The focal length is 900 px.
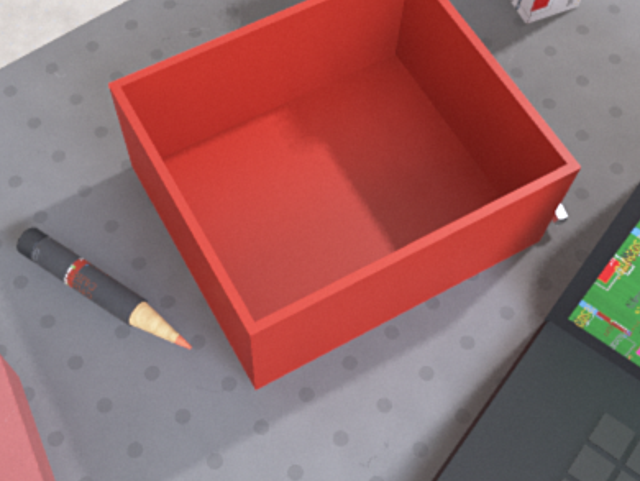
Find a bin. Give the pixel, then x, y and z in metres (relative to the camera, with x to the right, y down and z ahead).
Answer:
(340, 164), at (0.011, -0.041, 0.486)

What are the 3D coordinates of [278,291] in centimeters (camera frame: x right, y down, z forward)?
(-2.1, 2.5, 45.2)

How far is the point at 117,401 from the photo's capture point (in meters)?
0.426

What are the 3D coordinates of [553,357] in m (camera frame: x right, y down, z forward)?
(0.112, 0.056, 0.432)

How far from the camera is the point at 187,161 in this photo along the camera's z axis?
1.588ft

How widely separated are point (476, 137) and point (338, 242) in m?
0.092

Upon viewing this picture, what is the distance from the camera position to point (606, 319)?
41.8 centimetres

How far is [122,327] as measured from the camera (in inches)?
17.46

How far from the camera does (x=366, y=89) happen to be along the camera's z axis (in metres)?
0.509

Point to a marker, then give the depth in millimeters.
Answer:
(94, 284), 437 millimeters

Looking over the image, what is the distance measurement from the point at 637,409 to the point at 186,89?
0.265 meters

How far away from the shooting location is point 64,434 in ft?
1.373

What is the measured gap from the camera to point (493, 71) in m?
0.432

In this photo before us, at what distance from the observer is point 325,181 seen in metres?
0.482

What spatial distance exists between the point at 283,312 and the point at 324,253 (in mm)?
96
